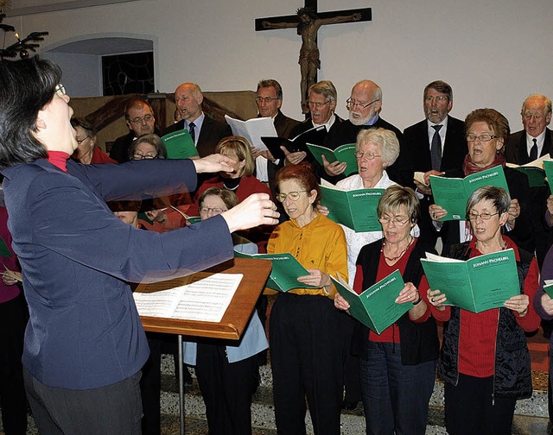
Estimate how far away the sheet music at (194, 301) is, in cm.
214.5
